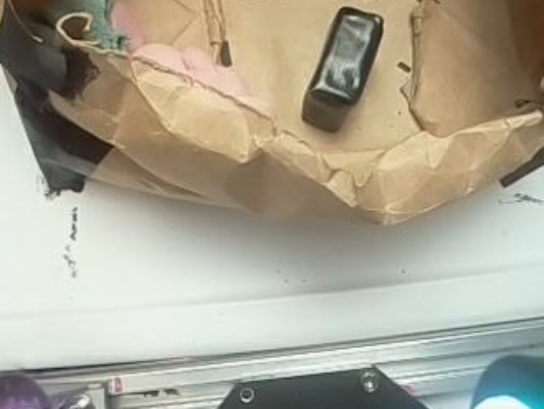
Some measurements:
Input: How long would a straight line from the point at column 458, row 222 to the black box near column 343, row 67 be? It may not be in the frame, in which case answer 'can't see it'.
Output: 9.9cm.
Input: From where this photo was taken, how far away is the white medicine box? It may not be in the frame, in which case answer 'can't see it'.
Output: can't see it
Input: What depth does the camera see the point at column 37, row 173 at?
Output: 27.6cm.
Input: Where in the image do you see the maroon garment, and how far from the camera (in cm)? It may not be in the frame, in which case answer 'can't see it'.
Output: can't see it
